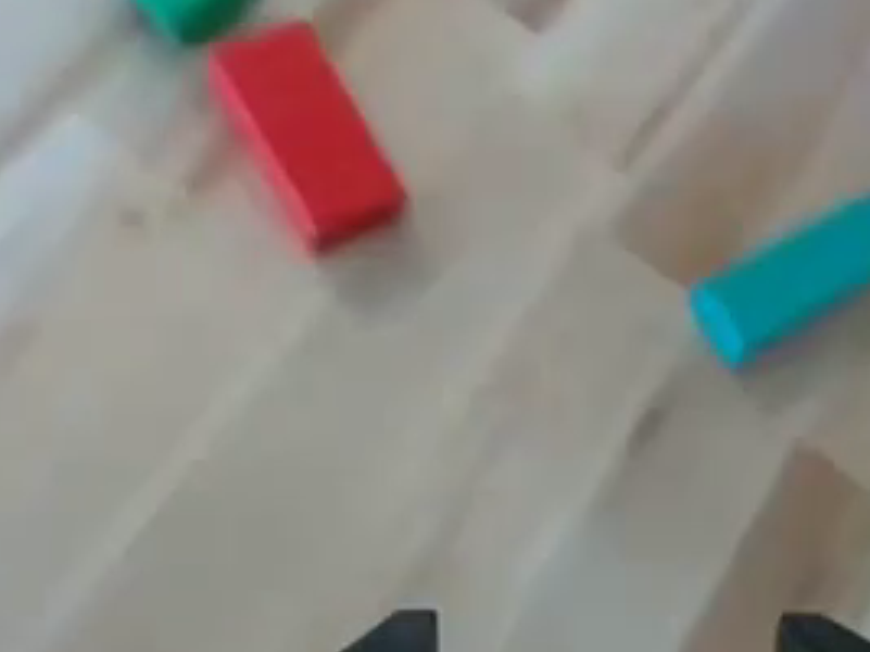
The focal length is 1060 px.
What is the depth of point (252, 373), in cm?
28.3
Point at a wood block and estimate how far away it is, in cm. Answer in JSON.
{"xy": [278, 83], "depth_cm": 28.9}
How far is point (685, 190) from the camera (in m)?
0.334
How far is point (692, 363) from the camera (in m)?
0.319
